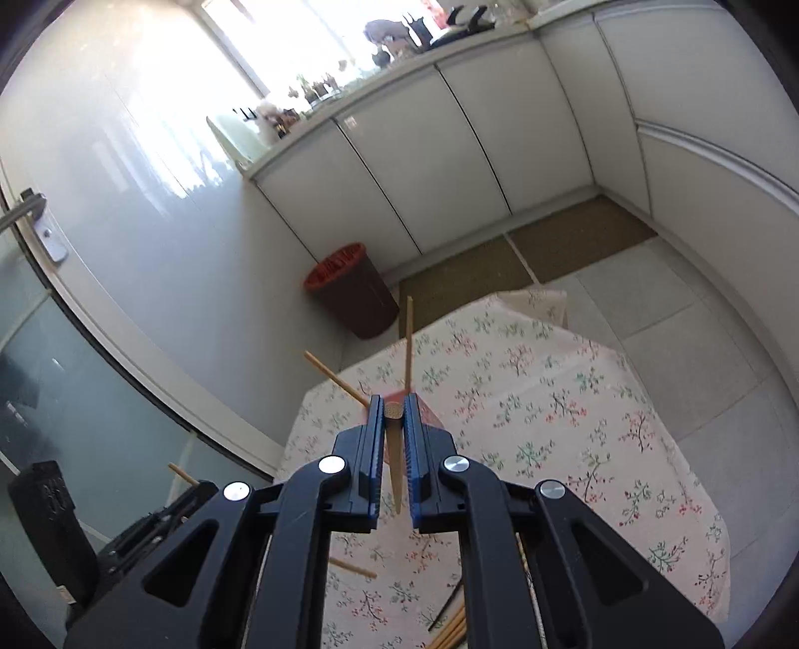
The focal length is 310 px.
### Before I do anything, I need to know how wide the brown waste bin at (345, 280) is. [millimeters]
The span of the brown waste bin at (345, 280) from edge to edge is 211 mm.

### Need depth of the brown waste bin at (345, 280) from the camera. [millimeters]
Relative to the camera, the brown waste bin at (345, 280) sits at a depth of 988 mm.

